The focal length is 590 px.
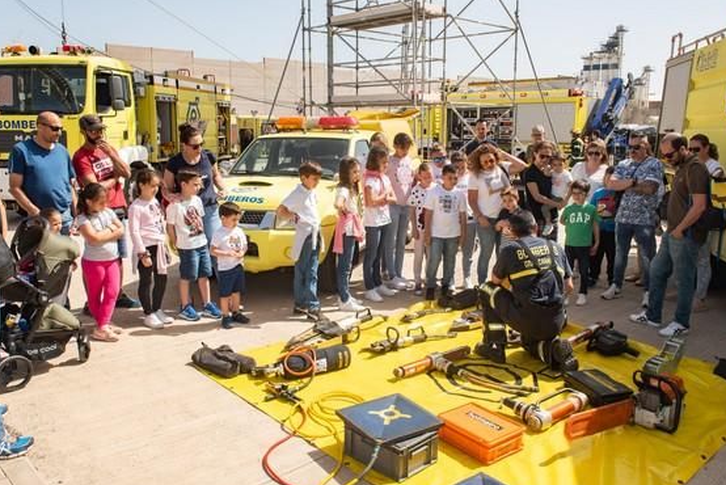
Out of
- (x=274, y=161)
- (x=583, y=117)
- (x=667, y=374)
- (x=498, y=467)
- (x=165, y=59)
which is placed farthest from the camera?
(x=165, y=59)

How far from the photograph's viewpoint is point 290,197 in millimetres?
6053

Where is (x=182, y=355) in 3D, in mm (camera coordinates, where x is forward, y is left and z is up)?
(5197, 1579, -992)

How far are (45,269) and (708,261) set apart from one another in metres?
6.55

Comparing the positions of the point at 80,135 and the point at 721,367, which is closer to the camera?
the point at 721,367

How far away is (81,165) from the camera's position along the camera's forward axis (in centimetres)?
602

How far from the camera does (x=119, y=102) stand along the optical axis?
36.4 feet

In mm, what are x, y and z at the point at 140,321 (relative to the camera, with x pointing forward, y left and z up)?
(6115, 2290, -816)

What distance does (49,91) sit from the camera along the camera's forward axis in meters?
10.8

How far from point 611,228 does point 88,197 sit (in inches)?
235

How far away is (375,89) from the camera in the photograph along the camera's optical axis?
34892mm

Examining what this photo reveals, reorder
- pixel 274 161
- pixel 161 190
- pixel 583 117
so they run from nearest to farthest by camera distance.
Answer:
pixel 161 190 → pixel 274 161 → pixel 583 117

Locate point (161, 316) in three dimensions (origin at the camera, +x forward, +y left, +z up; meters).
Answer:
(5.98, 2.03, -0.75)

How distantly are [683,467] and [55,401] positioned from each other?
420 cm

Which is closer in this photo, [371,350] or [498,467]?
[498,467]

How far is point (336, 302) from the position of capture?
689 cm

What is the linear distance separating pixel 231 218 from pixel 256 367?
1.73m

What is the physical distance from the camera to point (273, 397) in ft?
14.2

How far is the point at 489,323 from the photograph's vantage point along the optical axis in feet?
16.3

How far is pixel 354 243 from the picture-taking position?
6531mm

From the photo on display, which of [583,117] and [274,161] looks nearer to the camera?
[274,161]

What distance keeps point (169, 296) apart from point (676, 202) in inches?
222

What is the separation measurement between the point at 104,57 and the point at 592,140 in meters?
9.33
